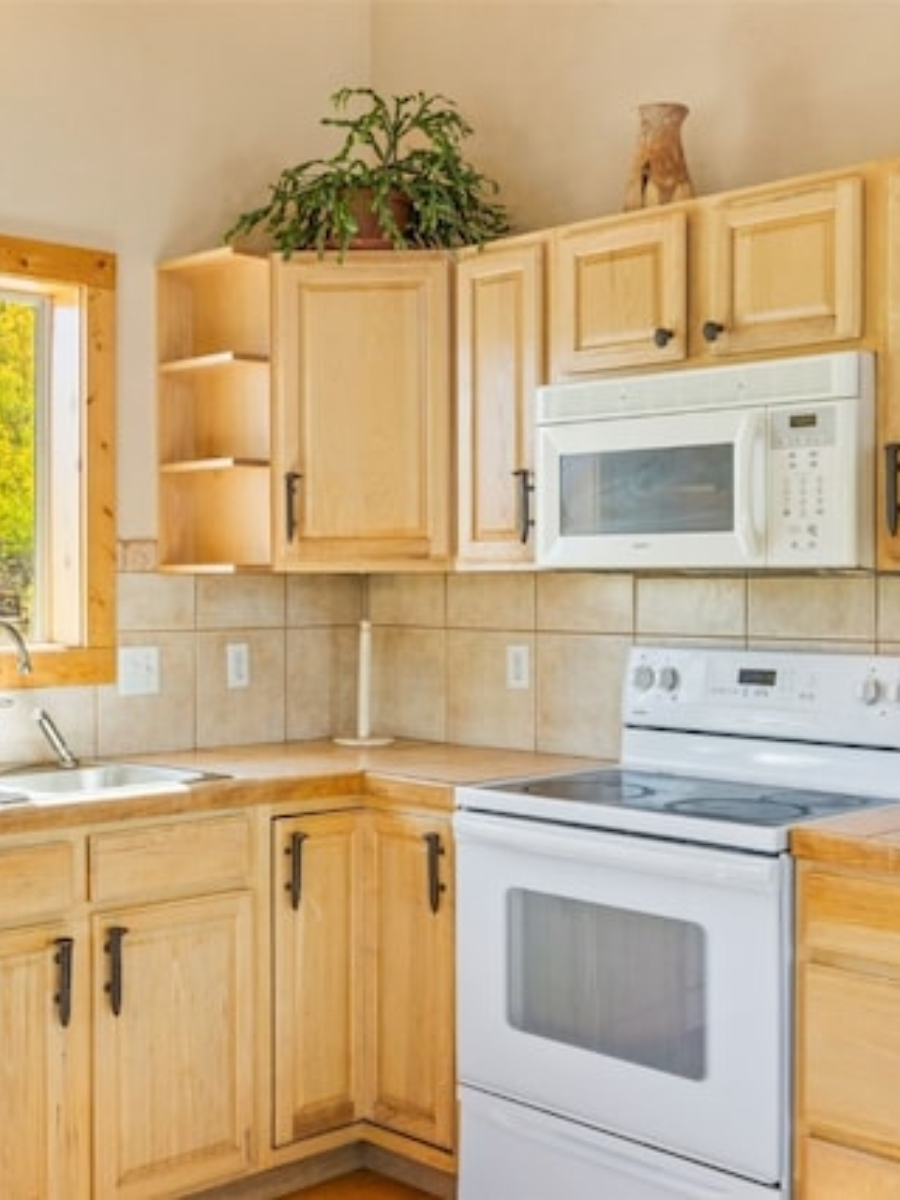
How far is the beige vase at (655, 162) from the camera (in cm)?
338.9
